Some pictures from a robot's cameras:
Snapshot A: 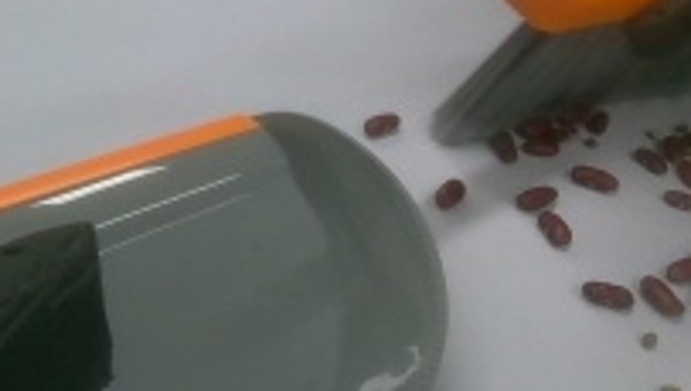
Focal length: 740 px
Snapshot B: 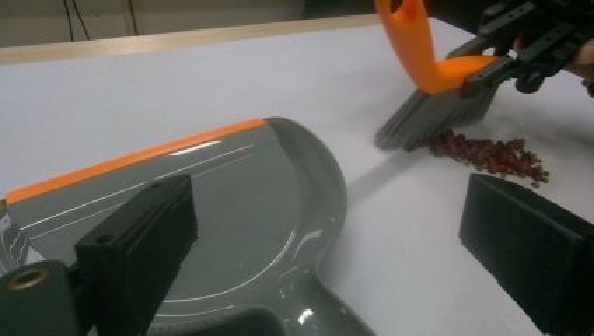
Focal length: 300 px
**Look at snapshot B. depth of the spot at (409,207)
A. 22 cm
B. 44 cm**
A

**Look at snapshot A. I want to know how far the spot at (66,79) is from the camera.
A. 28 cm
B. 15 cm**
A

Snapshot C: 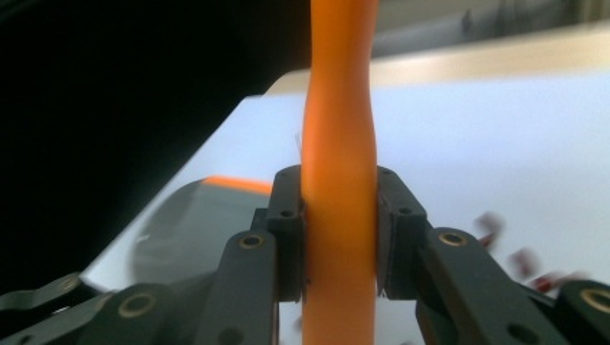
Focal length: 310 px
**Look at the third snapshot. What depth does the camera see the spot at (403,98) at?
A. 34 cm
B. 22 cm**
A

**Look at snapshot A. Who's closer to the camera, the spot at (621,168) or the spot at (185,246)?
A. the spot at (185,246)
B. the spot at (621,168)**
A

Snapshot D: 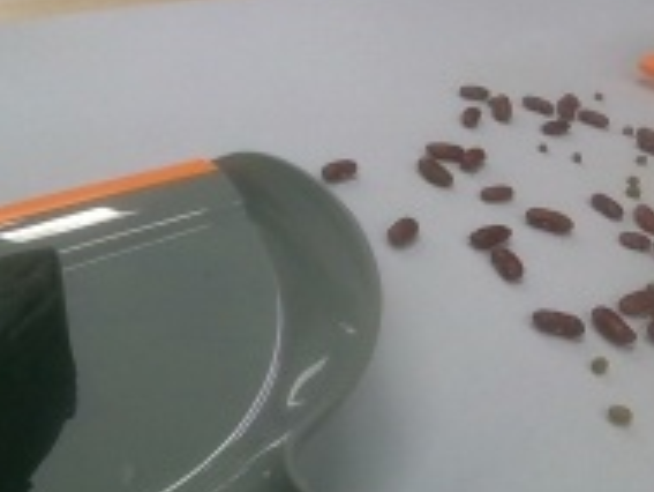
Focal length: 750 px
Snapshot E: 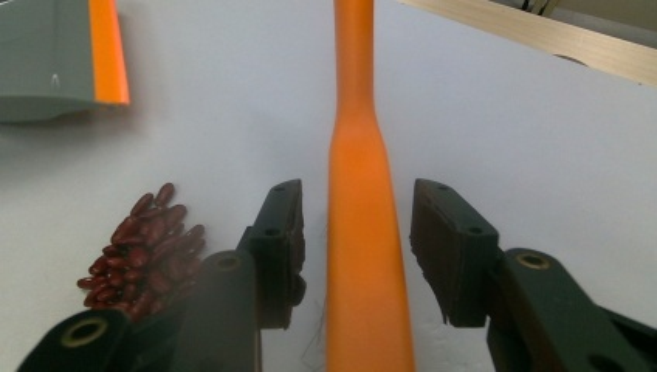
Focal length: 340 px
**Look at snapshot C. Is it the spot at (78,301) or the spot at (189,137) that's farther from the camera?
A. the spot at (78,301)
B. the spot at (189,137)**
B

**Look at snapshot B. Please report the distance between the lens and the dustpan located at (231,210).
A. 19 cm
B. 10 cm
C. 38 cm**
A

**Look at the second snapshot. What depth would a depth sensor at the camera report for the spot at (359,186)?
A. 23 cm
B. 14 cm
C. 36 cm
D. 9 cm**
A

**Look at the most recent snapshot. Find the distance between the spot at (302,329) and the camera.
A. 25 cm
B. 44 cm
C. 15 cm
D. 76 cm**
C

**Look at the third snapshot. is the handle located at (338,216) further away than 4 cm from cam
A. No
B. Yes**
B

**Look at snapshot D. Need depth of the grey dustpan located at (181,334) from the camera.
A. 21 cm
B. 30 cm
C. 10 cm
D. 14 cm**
A

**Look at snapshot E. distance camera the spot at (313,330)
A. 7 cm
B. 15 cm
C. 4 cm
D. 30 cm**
B

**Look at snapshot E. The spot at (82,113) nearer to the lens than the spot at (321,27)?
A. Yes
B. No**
A

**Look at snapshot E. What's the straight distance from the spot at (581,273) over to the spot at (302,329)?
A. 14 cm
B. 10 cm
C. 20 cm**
A

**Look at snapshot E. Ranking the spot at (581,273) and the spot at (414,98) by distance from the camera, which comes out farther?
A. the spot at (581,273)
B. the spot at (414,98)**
B

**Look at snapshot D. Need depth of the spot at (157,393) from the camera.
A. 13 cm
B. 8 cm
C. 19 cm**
C

